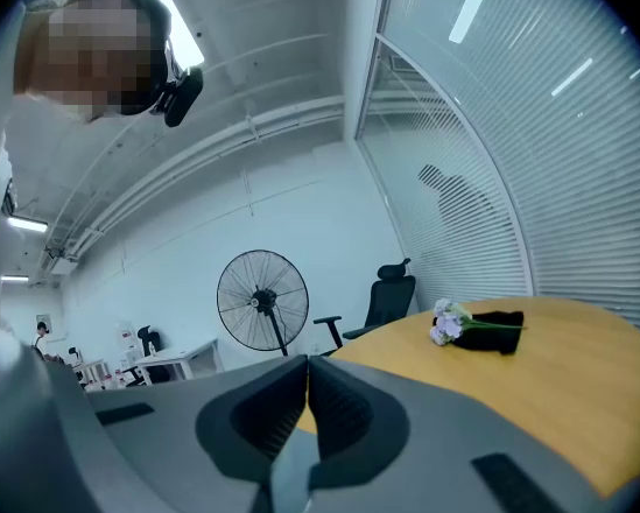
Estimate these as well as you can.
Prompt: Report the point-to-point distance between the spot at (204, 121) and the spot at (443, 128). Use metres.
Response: About 2.79 metres.

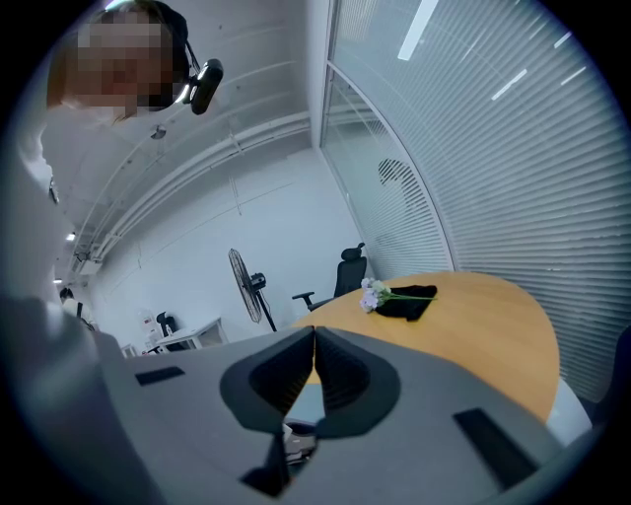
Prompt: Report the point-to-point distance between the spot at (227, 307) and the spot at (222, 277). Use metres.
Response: About 0.43 metres.

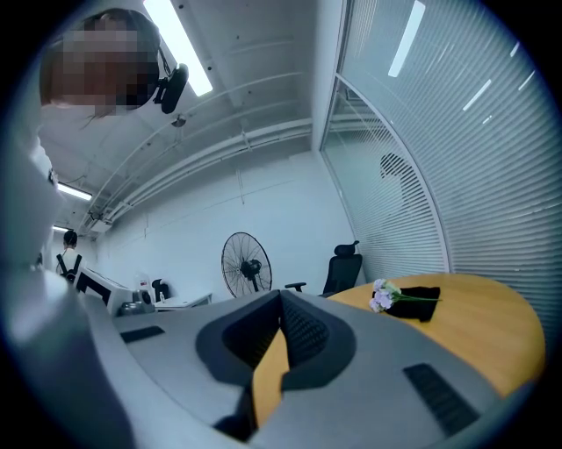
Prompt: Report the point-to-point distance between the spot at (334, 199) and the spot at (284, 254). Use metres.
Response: About 1.09 metres.

